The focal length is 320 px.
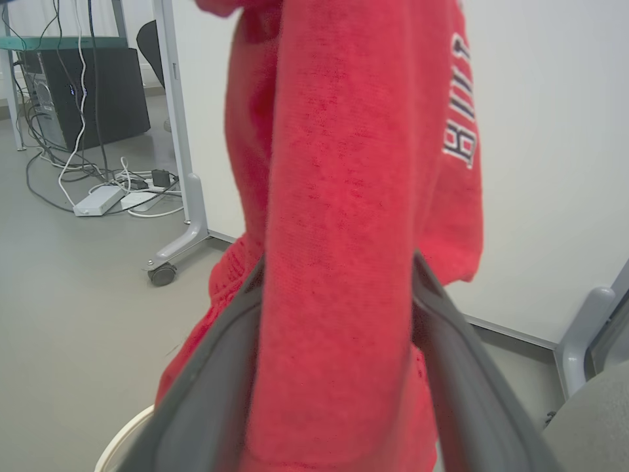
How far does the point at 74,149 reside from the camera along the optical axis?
1651mm

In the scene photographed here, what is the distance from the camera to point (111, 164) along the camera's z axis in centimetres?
155.6

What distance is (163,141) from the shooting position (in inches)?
75.51

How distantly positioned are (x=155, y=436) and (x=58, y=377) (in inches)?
30.55

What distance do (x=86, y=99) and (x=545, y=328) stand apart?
6.744ft

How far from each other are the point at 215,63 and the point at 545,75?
0.628 meters

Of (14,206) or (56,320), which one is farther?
(14,206)

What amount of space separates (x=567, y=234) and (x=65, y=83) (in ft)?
6.506

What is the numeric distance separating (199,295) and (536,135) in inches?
31.61

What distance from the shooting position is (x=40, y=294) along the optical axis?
82.9cm

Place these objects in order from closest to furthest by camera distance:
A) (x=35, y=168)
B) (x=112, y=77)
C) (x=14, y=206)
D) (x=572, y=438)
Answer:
1. (x=572, y=438)
2. (x=14, y=206)
3. (x=35, y=168)
4. (x=112, y=77)

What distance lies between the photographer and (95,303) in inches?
31.78

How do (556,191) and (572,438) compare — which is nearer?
(572,438)

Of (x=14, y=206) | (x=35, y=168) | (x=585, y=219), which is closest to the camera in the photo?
(x=585, y=219)

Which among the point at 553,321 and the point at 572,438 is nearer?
the point at 572,438

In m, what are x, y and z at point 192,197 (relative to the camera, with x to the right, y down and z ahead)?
(-0.329, -0.104, 0.901)

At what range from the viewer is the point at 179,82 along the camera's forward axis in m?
0.766

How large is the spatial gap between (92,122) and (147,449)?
205.0 cm

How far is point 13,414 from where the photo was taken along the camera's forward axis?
573 millimetres

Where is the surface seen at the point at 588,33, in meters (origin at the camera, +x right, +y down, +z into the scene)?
(0.382, -0.285, 0.394)

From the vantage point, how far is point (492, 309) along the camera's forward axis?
0.656 m

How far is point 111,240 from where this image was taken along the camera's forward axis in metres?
1.034

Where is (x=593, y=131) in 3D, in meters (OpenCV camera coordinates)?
(0.428, -0.161, 0.440)
